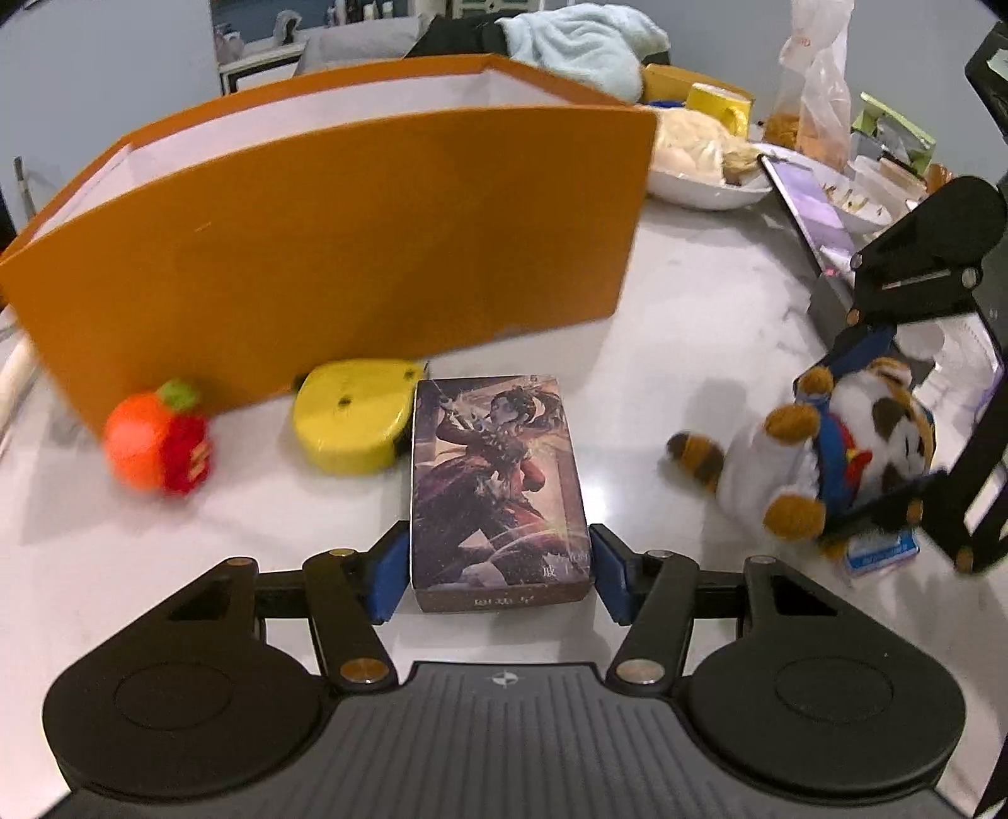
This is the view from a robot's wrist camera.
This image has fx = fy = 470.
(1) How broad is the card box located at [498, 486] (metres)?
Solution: 0.050 metres
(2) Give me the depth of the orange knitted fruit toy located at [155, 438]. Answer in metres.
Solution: 0.139 metres
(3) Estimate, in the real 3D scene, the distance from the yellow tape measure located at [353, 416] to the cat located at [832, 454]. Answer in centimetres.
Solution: 17.2 centimetres
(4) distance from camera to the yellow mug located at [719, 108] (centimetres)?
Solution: 40.0 centimetres
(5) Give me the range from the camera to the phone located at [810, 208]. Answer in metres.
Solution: 0.285 metres
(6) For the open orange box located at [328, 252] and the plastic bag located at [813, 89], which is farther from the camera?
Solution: the plastic bag
